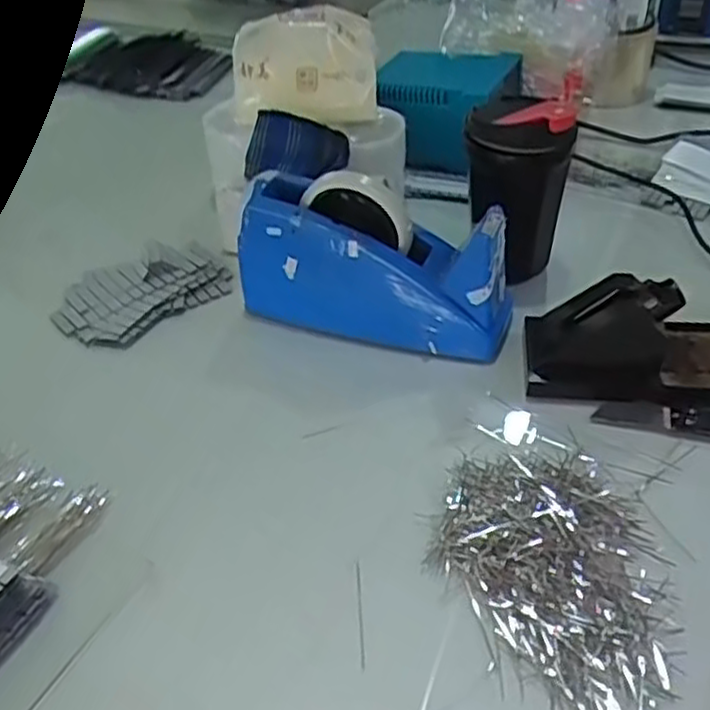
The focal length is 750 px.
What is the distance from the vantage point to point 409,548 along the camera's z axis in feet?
1.480

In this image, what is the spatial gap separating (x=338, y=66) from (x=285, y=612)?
18.39 inches

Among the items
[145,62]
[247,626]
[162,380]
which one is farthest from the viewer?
[145,62]

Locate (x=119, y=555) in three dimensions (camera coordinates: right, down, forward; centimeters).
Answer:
(-14.1, 12.0, 45.0)

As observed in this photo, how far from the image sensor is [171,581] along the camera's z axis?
1.427 feet

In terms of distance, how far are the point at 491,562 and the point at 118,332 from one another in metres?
0.353

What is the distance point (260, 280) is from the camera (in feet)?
1.966

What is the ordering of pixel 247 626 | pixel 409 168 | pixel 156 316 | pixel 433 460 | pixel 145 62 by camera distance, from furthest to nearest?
1. pixel 145 62
2. pixel 409 168
3. pixel 156 316
4. pixel 433 460
5. pixel 247 626

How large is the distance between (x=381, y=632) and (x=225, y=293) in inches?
13.38

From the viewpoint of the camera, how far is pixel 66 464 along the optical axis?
1.644ft

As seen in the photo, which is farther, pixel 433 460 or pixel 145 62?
pixel 145 62

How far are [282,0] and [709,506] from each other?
38.81 inches

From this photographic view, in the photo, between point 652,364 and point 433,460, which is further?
point 652,364

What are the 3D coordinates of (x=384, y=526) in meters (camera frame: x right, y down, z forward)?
(0.018, 0.105, 0.462)

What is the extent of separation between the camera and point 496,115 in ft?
1.841

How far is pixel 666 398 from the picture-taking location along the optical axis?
1.735 feet

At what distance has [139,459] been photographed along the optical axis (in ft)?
1.635

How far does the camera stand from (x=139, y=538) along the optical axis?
458 mm

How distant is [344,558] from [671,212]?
48.4 cm

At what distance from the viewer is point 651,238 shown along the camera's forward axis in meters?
0.684

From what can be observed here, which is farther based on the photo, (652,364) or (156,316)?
(156,316)

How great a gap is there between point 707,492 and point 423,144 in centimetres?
42.9

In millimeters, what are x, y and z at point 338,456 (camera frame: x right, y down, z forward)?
(-11, 69, 508)
